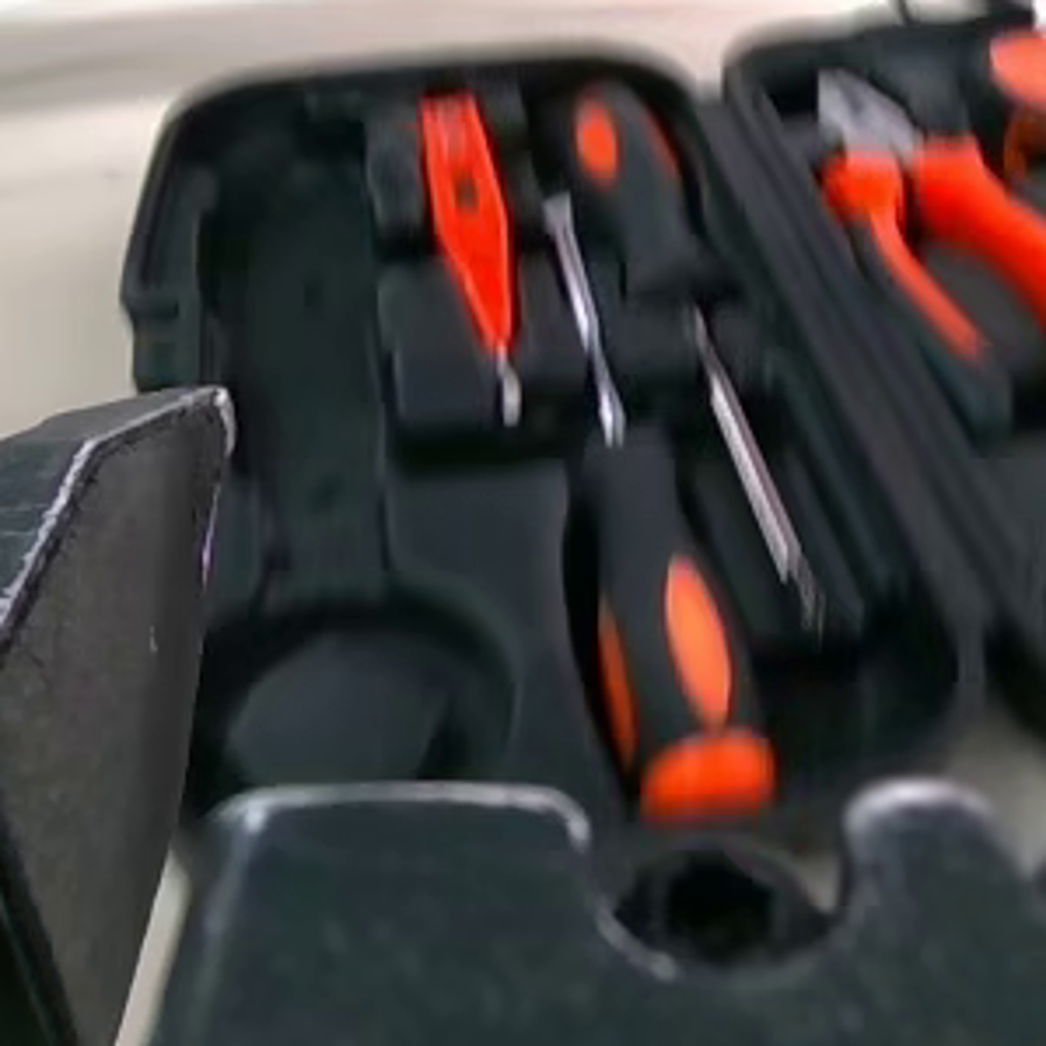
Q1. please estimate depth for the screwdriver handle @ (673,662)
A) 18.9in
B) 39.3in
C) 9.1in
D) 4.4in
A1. C) 9.1in

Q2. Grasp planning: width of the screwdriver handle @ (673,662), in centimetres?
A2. 2.3cm.

